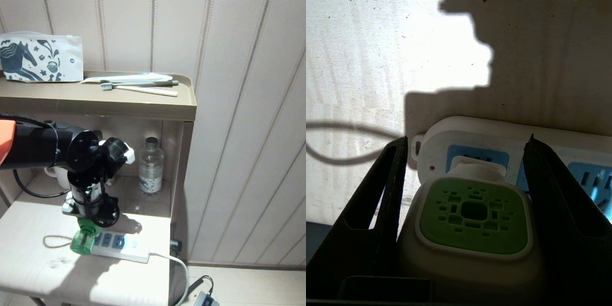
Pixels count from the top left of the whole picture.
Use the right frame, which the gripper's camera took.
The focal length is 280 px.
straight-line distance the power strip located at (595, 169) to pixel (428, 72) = 4.5 inches
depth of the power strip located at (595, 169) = 6.2 inches
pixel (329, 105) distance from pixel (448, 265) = 6.2 inches
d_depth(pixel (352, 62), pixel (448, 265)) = 4.0 inches
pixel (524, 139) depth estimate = 6.2 inches
